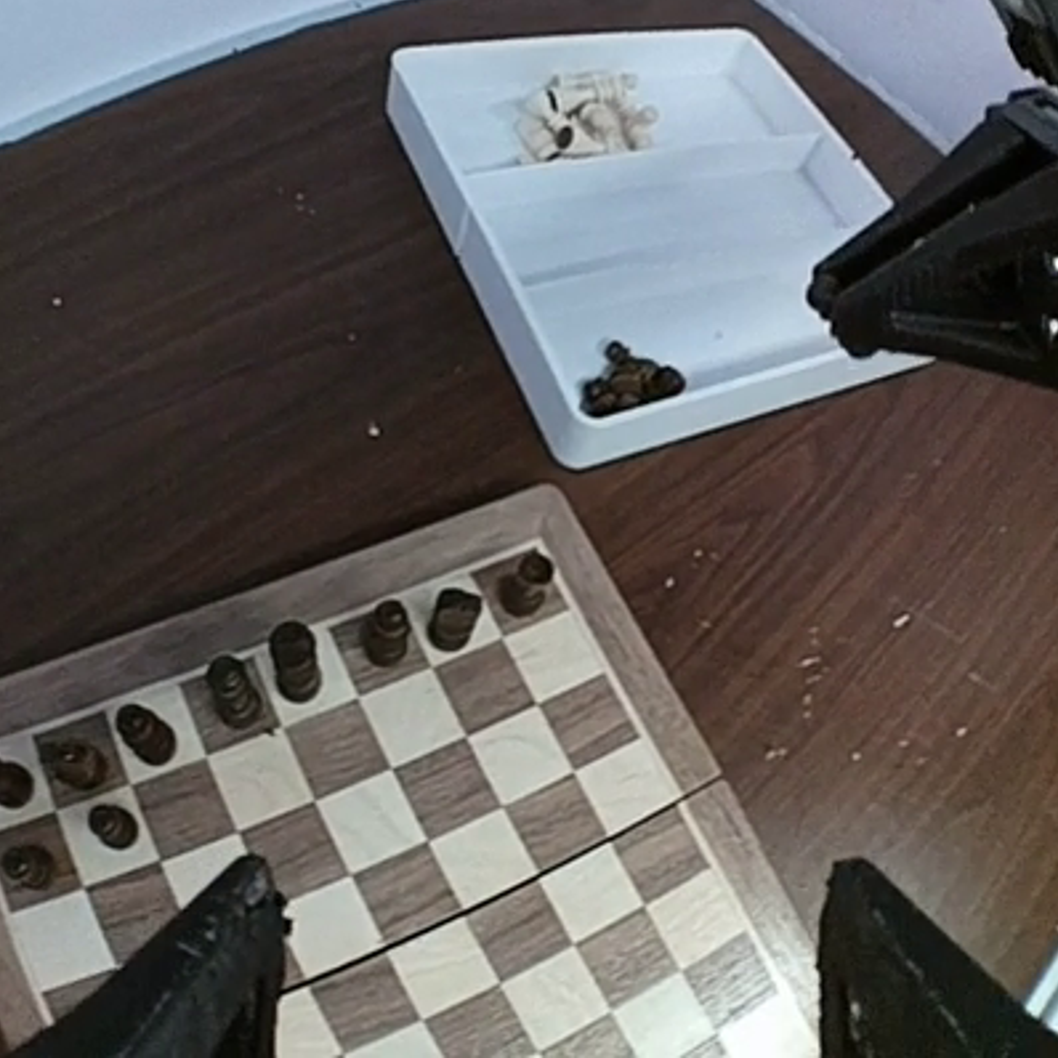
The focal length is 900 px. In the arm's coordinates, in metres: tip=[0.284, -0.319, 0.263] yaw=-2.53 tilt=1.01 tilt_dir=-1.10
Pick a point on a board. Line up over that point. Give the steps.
Board: at (429, 793)
Spot straight below the gripper: (408, 939)
Gap right in the picture ≈ 0.005 m
Gap up in the picture ≈ 0.055 m
Picture right, in the arm's axes = (cos(yaw), sin(yaw)) = (cos(-2.53), sin(-2.53)) = (-0.819, -0.574)
Picture up, in the arm's axes = (-sin(yaw), cos(yaw)) = (0.574, -0.819)
Move = gap right · picture right + gap up · picture up = 0.005 · (-0.819, -0.574) + 0.055 · (0.574, -0.819) = (0.027, -0.048) m
Goal = tip + move = (0.284, -0.319) + (0.027, -0.048) = (0.311, -0.367) m
Length of the move = √(0.027² + (-0.048)²) = 0.055 m
Already lined up (within 0.02 m)? 0.055 ≥ 0.02, so no
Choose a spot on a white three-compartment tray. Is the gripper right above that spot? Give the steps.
White three-compartment tray: at (671, 248)
Spot straight below the gripper: (408, 939)
Gap right in the picture ≈ 0.121 m
Gap up in the picture ≈ 0.363 m
Picture right, in the arm's axes = (cos(yaw), sin(yaw)) = (cos(-2.53), sin(-2.53)) = (-0.819, -0.574)
Picture up, in the arm's axes = (-sin(yaw), cos(yaw)) = (0.574, -0.819)
Move = gap right · picture right + gap up · picture up = 0.121 · (-0.819, -0.574) + 0.363 · (0.574, -0.819) = (0.109, -0.367) m
Goal = tip + move = (0.284, -0.319) + (0.109, -0.367) = (0.393, -0.686) m
Length of the move = √(0.109² + (-0.367)²) = 0.383 m
Lined up (within 0.02 m)? 0.383 ≥ 0.02, so no
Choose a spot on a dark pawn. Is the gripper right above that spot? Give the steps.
Dark pawn: at (3, 780)
Spot straight below the gripper: (408, 939)
Gap right in the picture ≈ -0.145 m
Gap up in the picture ≈ 0.034 m
Picture right, in the arm's axes = (cos(yaw), sin(yaw)) = (cos(-2.53), sin(-2.53)) = (-0.819, -0.574)
Picture up, in the arm's axes = (-sin(yaw), cos(yaw)) = (0.574, -0.819)
Move = gap right · picture right + gap up · picture up = -0.145 · (-0.819, -0.574) + 0.034 · (0.574, -0.819) = (0.138, 0.055) m
Goal = tip + move = (0.284, -0.319) + (0.138, 0.055) = (0.422, -0.264) m
Length of the move = √(0.138² + 0.055²) = 0.149 m
Lined up (within 0.02 m)? 0.149 ≥ 0.02, so no
